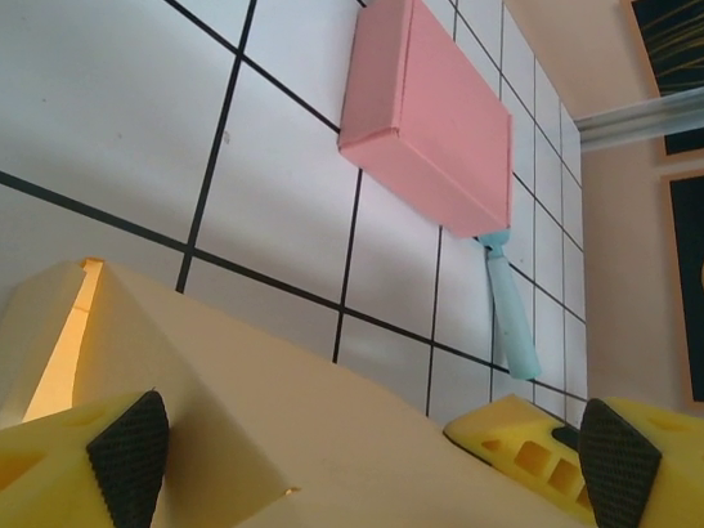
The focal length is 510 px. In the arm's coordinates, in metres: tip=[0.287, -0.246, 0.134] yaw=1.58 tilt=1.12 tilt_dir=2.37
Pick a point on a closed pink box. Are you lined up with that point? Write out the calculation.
Closed pink box: pixel (429, 130)
Going straight down, the gripper lands at: (57, 391)
Offset right in the image ≈ 0.166 m
Offset up in the image ≈ 0.140 m
Image right, in the arm's axes = (cos(yaw), sin(yaw)) = (cos(1.58), sin(1.58)) = (-0.009, 1.000)
Image up, in the arm's axes = (-sin(yaw), cos(yaw)) = (-1.000, -0.009)
Move = offset right × image right + offset up × image up = 0.166 × (-0.009, 1.000) + 0.140 × (-1.000, -0.009) = (-0.141, 0.165) m
Target = tip + move = (0.287, -0.246) + (-0.141, 0.165) = (0.146, -0.081) m
Length of the move = √((-0.141)² + 0.165²) = 0.217 m
Lined up (within 0.02 m)? 0.217 ≥ 0.02, so no
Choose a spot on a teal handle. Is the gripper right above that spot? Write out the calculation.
Teal handle: pixel (511, 311)
Going straight down, the gripper lands at: (57, 391)
Offset right in the image ≈ 0.338 m
Offset up in the image ≈ 0.048 m
Image right, in the arm's axes = (cos(yaw), sin(yaw)) = (cos(1.58), sin(1.58)) = (-0.009, 1.000)
Image up, in the arm's axes = (-sin(yaw), cos(yaw)) = (-1.000, -0.009)
Move = offset right × image right + offset up × image up = 0.338 × (-0.009, 1.000) + 0.048 × (-1.000, -0.009) = (-0.051, 0.338) m
Target = tip + move = (0.287, -0.246) + (-0.051, 0.338) = (0.236, 0.092) m
Length of the move = √((-0.051)² + 0.338²) = 0.342 m
Lined up (within 0.02 m)? 0.342 ≥ 0.02, so no
